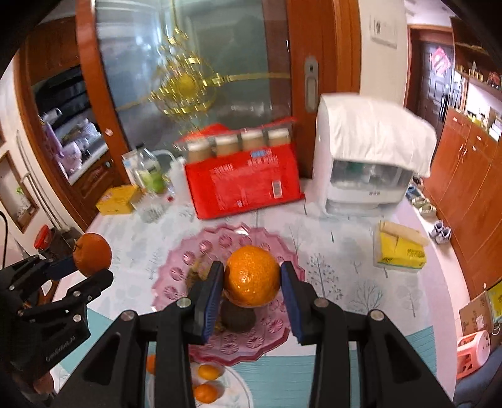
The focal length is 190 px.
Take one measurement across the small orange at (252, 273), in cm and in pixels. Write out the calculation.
Actual span ≈ 3.9 cm
Endpoints: (252, 245), (252, 307)
Span in pixels = 307 - 245 = 62 px
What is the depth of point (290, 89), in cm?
43.8
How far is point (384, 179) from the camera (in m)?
0.370
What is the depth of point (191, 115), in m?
0.516
